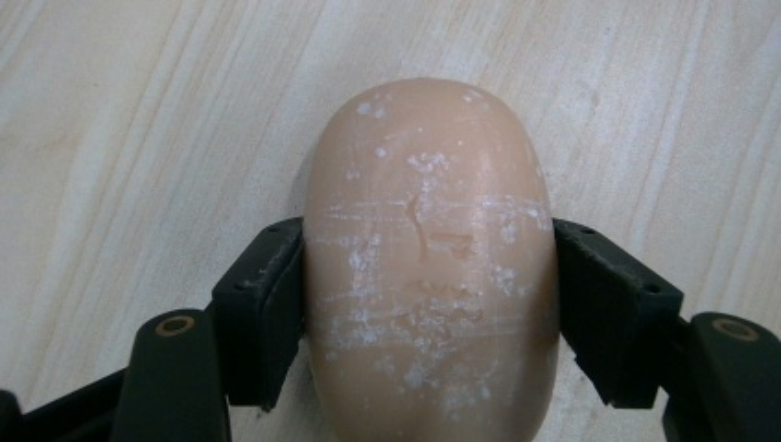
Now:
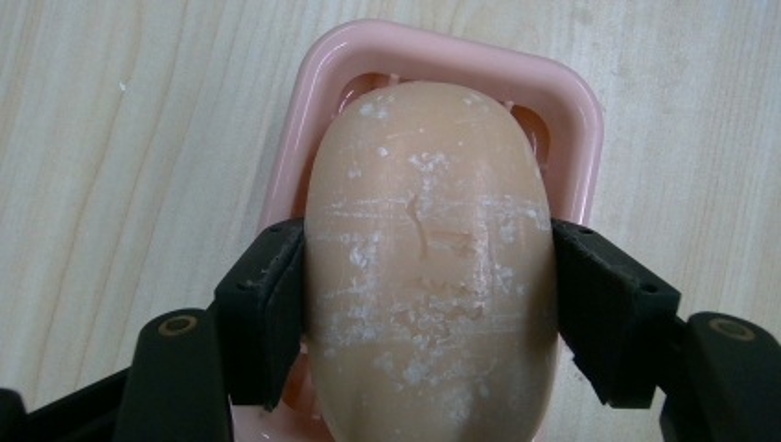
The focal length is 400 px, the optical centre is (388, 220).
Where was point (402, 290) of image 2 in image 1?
moved
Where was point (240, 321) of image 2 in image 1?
on the gripper
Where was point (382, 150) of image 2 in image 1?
moved
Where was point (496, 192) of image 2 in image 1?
moved
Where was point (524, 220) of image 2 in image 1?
moved
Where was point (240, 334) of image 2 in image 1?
on the gripper
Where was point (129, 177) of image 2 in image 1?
out of view
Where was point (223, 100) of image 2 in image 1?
out of view
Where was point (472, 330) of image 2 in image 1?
moved
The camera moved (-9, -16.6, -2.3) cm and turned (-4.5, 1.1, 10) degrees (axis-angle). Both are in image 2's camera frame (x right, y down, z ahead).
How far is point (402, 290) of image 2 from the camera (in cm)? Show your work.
Match in image 1: it moved, so can't triangulate
Estimated depth: about 7.4 cm
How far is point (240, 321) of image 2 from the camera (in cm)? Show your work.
Match in image 1: it moves with the camera, so can't triangulate
Estimated depth: about 6.6 cm
